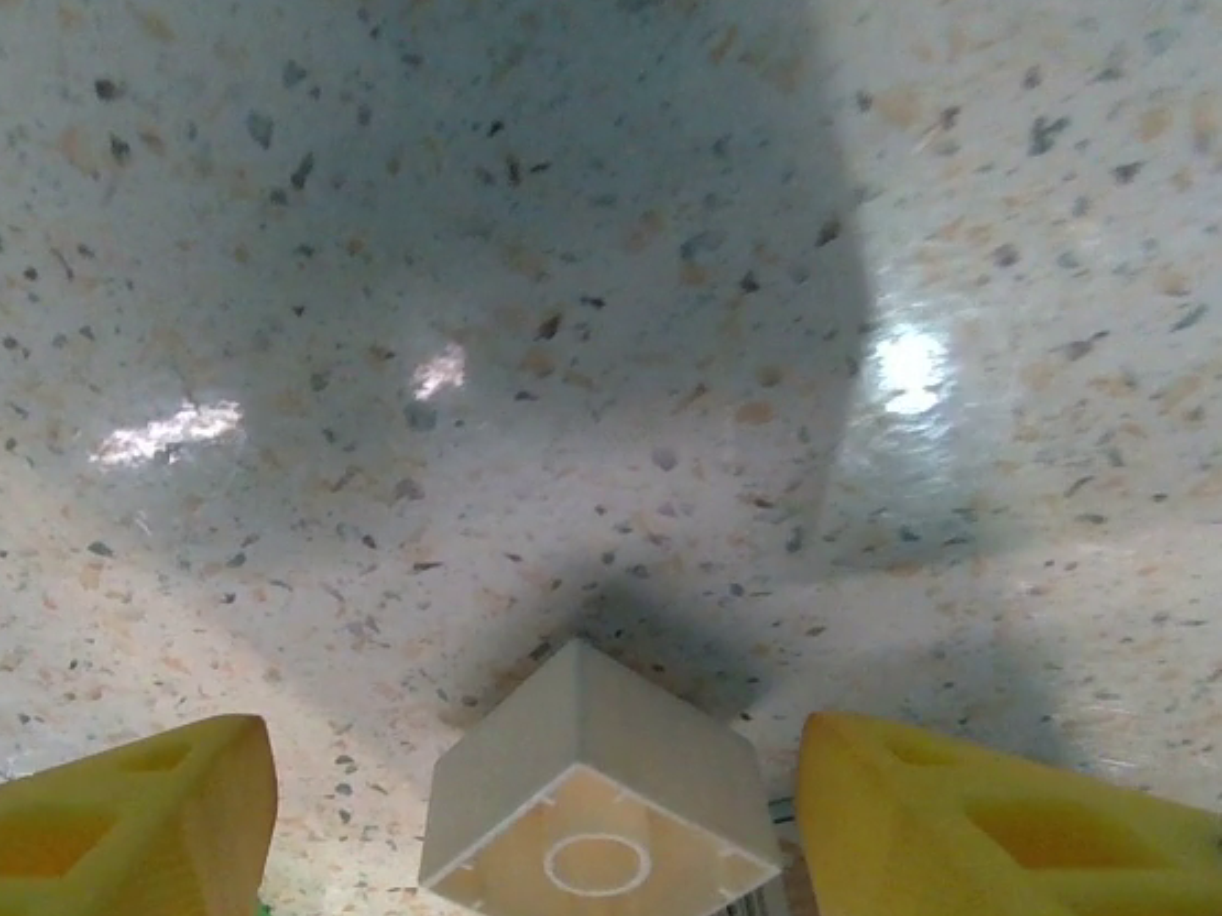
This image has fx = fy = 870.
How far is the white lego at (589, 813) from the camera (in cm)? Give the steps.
Actual size: about 3.9 cm
Edges: (462, 740), (739, 900)
Size in the image = sqrt((739 - 462)^2 + (900 - 740)^2) = 320 px
Distance from the camera = focal length * actual size / size in the image = 870 * 3.9 / 320 = 10.6 cm
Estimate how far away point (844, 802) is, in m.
0.081
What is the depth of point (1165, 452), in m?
0.096
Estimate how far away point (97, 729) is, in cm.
12.7
